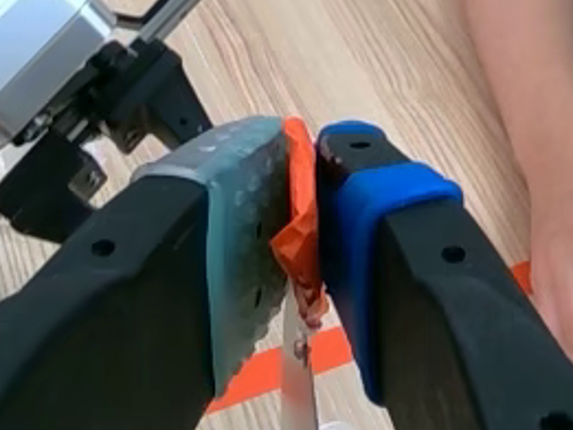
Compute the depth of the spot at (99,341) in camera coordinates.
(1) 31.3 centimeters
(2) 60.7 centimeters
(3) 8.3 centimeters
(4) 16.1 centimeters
3
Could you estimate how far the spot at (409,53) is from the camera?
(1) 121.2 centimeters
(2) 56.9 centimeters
2
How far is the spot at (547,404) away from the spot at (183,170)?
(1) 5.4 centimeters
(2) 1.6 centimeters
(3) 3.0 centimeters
1
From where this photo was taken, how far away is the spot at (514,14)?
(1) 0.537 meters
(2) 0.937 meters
1
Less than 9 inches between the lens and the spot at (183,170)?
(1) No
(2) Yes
2
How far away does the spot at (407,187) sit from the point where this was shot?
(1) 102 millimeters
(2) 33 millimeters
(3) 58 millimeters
1
